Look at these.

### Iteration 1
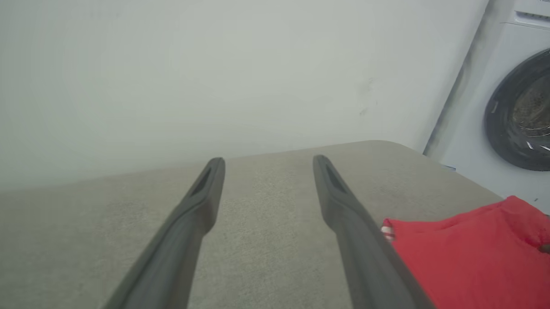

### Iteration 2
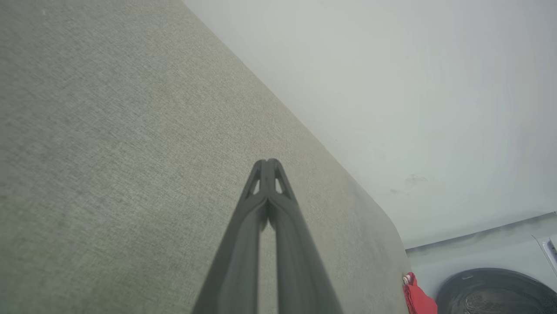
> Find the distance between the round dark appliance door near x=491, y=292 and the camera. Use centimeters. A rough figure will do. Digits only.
87
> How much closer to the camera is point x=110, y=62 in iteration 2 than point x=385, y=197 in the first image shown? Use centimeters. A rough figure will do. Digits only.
18
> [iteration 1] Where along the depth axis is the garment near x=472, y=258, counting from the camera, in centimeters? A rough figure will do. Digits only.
27
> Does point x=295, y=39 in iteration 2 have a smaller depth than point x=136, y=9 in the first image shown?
no
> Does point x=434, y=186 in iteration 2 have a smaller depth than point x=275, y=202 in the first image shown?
no
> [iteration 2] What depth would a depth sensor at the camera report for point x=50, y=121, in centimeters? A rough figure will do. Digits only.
14
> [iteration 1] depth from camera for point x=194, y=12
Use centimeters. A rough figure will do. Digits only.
46
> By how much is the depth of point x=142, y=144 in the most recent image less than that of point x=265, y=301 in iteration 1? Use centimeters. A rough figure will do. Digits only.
4
